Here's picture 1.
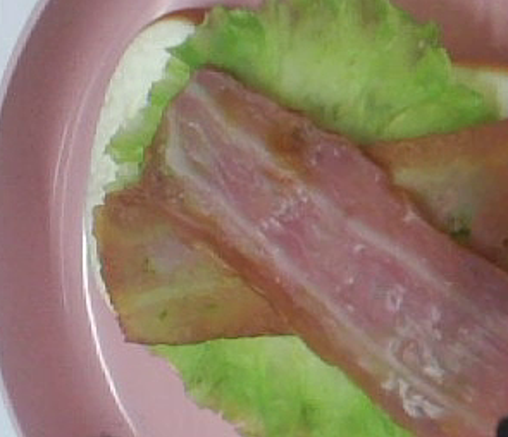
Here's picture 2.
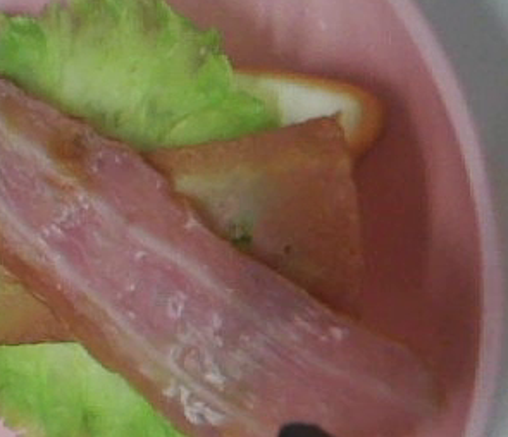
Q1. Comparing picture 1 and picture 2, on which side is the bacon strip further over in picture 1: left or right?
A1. right

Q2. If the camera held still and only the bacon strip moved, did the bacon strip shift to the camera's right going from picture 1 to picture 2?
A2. no

